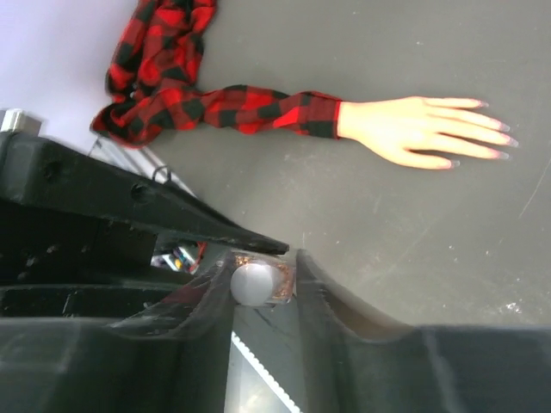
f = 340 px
How far are pixel (124, 171) and pixel (547, 206) from each other? [mm] Leave out the unit. -> 440
camera to pixel (331, 119) distance pls
[mm] Leave out the unit. -> 440
Could you estimate how far pixel (274, 77) is from the camera? [mm] Leave out the unit. -> 533
Assess if pixel (512, 189) is at a larger distance from the camera than pixel (124, 171). Write 1 for yes and 0 for no. -> 1
depth check: pixel (83, 58) vs pixel (547, 206), which is farther -> pixel (83, 58)
What is the direct line distance between pixel (456, 190) and pixel (83, 58)? [mm] Leave out the unit. -> 617
distance camera pixel (456, 190)
[mm] Leave out the unit. -> 416
